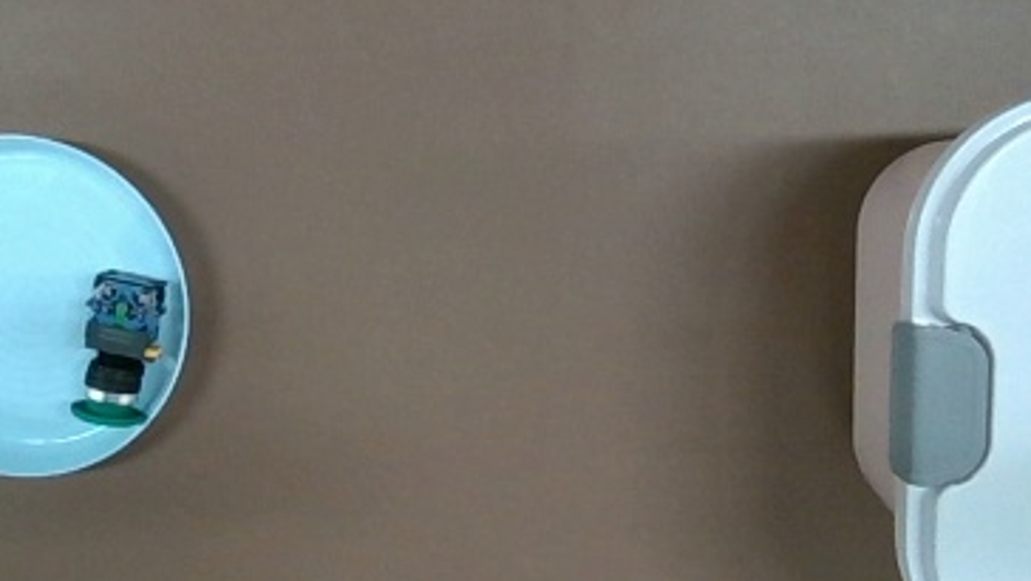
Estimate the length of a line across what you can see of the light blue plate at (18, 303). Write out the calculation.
Physical size ≈ 18.4 cm
Endpoints: (18, 137), (18, 474)
Size in the image = 474 - 137 = 337 px
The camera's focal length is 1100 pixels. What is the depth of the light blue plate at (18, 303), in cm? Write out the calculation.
Depth = focal length · physical size / size in the image = 1100 · 18.4 / 337 = 60.1 cm
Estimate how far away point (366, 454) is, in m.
0.606
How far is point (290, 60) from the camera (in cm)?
58.0
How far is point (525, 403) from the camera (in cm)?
59.8
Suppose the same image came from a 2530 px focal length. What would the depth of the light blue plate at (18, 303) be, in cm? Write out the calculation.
Depth = focal length · physical size / size in the image = 2530 · 18.4 / 337 = 138.1 cm
